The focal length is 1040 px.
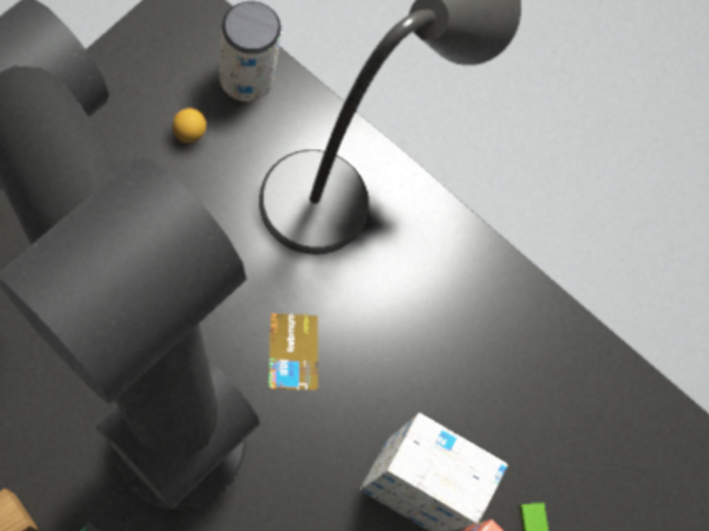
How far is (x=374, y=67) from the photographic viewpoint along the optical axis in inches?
37.27

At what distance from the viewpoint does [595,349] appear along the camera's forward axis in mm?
1222

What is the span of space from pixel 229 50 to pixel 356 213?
0.23 meters

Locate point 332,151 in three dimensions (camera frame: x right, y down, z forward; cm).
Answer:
(-2.3, -11.7, 107.8)

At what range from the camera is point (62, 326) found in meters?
0.59

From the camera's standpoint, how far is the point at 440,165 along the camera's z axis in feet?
7.21

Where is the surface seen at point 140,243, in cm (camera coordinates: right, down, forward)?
(-12.7, -1.4, 61.3)

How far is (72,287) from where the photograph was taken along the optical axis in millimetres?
598

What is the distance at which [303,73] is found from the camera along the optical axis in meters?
1.28

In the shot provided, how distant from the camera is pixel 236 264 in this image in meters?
0.65

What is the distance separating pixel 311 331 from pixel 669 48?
58.68 inches

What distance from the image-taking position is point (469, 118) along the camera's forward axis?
88.19 inches

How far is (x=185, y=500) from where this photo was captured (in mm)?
1066

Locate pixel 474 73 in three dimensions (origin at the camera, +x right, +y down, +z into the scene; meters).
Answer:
(0.252, -0.408, 2.275)
